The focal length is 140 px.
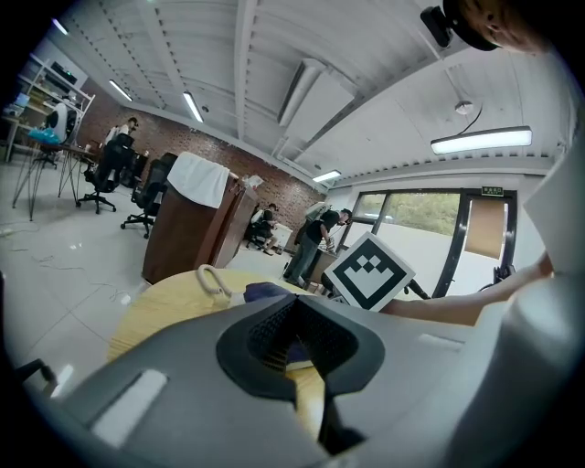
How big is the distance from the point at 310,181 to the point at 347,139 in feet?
7.237

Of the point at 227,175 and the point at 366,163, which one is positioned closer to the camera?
the point at 227,175

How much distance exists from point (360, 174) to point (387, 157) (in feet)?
3.525

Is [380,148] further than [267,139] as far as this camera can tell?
No

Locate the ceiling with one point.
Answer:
(274, 92)

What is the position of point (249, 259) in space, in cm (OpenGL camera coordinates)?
(-84.2, -58.2, -255.6)

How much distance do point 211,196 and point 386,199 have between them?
11.136 ft

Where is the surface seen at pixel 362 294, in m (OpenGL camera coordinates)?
(0.062, -0.060, -0.110)

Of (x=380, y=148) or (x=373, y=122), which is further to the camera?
(x=380, y=148)

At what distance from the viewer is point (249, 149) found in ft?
12.513

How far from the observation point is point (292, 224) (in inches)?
175.87

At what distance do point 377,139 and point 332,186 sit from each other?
8.237 feet

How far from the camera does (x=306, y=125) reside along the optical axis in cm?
203.9

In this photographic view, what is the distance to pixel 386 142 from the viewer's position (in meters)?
1.903

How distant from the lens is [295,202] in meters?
4.452

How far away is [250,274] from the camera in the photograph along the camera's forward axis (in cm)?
46.8

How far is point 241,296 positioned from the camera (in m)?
0.249

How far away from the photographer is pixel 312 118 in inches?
71.85
